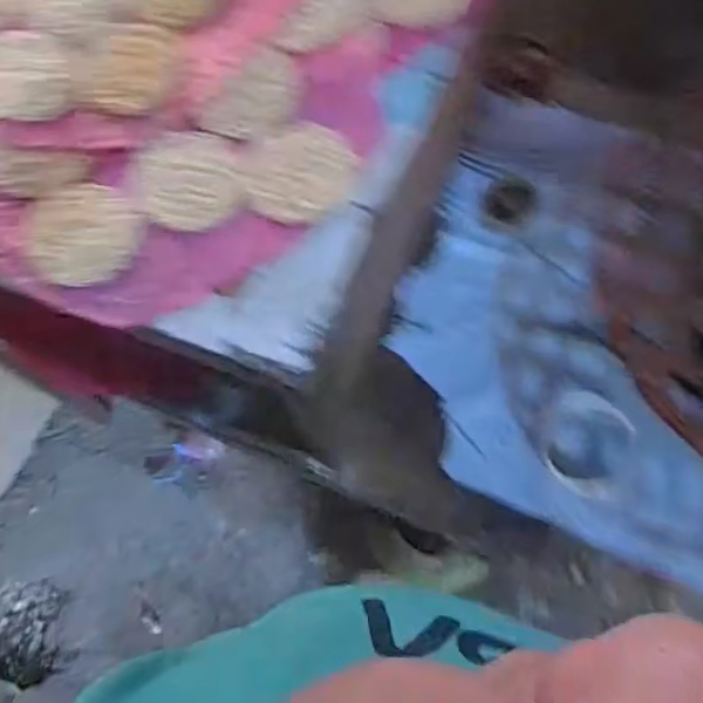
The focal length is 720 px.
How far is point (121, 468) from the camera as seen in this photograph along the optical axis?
146.1 centimetres

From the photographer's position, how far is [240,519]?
1.394 metres

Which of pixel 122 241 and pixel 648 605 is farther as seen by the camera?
pixel 648 605

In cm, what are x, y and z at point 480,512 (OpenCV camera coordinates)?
(12.5, 15.5, 69.4)

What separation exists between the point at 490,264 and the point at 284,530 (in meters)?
0.813

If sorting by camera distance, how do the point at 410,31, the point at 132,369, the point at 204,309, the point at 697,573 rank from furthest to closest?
the point at 132,369
the point at 697,573
the point at 410,31
the point at 204,309

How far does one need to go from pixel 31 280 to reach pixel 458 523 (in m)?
0.437

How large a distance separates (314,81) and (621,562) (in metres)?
0.498

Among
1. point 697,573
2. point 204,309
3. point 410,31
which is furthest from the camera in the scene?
point 697,573

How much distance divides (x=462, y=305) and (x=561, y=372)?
0.394 ft

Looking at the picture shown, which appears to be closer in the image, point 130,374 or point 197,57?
point 197,57

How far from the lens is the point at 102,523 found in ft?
4.772

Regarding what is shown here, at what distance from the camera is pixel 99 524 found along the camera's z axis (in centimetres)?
145.5

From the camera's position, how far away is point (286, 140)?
538 millimetres

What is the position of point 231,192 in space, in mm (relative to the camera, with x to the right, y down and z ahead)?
(-87, -116, 524)

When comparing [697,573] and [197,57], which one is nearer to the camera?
[197,57]

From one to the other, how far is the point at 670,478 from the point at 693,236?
25.2 centimetres

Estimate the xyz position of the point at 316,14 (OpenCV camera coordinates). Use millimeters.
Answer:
(-27, -267, 570)

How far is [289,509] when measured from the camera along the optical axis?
1383 mm

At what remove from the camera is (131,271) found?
1.674 feet

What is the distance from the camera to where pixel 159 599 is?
1.408 meters

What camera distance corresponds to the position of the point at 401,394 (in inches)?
27.83

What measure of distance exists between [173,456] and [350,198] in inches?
41.03
